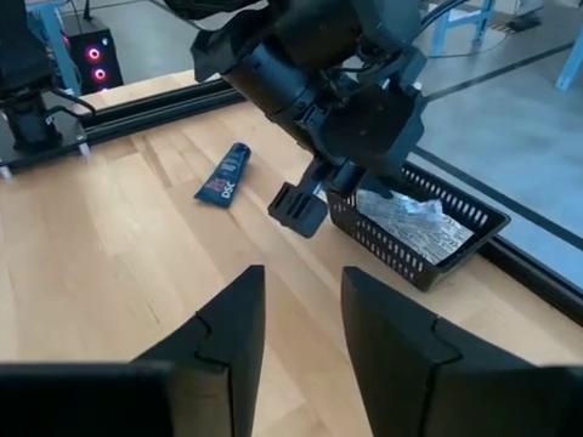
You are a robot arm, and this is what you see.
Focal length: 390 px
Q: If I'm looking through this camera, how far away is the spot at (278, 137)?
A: 60.0cm.
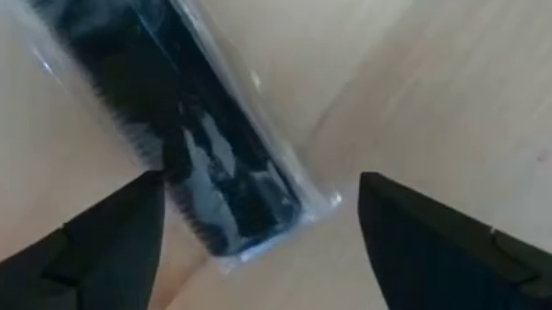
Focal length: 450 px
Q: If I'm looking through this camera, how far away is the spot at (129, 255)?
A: 7.7cm.
